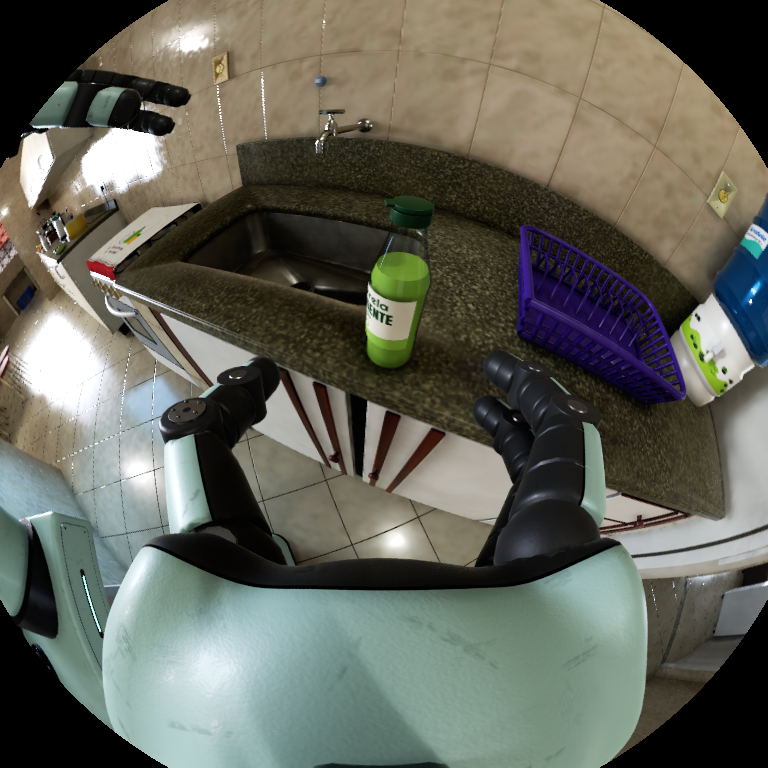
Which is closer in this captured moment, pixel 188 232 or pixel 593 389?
pixel 593 389

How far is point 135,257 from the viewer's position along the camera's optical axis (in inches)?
24.11

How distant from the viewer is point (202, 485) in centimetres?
5.4

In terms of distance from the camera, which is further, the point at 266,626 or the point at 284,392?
the point at 284,392

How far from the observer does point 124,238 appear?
61.6 centimetres

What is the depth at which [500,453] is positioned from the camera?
0.14m

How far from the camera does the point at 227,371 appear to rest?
122mm

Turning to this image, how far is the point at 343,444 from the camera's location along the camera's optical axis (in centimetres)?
64.2

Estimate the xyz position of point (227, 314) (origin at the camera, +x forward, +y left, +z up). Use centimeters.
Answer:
(34.1, 23.5, 10.4)

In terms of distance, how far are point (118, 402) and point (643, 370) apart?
2.31 m

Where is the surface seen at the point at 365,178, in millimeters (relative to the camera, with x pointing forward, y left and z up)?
(564, 50, 553)

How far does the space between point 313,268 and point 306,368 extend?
45.3cm

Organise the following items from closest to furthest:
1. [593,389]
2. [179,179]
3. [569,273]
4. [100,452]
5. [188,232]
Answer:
[593,389] < [569,273] < [188,232] < [179,179] < [100,452]

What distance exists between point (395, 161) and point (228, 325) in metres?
0.56

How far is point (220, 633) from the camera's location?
0.02 metres

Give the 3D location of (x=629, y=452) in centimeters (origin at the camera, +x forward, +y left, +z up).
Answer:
(28.1, -38.6, -10.8)

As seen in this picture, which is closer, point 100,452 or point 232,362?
point 232,362

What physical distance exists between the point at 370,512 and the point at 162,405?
1.31 m

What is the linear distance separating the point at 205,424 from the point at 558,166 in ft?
2.45

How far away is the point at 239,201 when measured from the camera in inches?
22.52

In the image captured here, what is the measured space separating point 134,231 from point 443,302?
4.286ft

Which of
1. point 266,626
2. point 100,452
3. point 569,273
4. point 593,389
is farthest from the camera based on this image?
point 100,452

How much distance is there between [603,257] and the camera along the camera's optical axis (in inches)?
18.38
